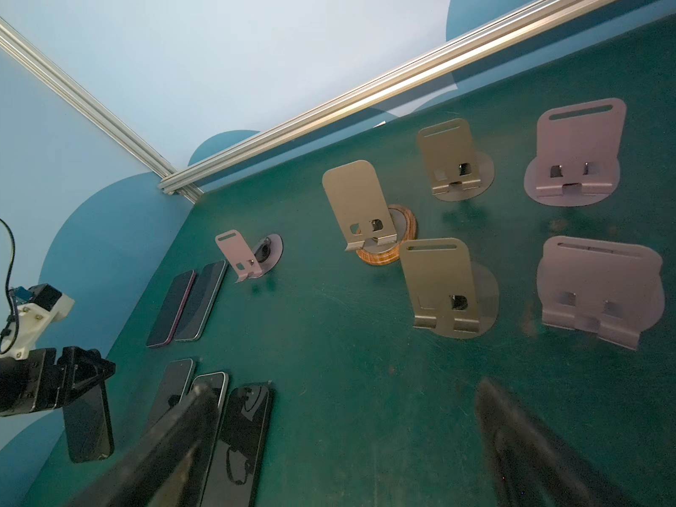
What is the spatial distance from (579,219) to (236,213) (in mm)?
626

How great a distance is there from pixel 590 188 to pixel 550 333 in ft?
0.441

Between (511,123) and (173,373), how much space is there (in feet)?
2.045

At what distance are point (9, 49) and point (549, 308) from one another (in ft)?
3.337

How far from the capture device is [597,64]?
359 mm

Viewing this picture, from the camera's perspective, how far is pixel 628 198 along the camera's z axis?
0.268 meters

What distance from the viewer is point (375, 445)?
27.8cm

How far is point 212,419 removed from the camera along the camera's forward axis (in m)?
0.101

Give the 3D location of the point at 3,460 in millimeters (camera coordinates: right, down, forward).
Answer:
(-581, 335, 532)

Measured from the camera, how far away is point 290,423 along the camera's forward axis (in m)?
0.333

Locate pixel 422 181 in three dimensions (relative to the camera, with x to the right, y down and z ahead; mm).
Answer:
(127, -103, 417)

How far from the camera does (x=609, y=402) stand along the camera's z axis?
0.212m

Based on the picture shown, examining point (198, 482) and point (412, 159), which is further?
point (412, 159)

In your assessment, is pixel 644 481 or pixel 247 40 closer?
pixel 644 481

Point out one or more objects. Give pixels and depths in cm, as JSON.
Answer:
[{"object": "phone", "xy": [88, 423], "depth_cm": 43.8}, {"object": "stands", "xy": [445, 287], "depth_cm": 24.9}]

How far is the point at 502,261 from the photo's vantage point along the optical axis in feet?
0.986

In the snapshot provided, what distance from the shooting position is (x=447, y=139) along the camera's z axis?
31.3 cm

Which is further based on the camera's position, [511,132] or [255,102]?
[255,102]
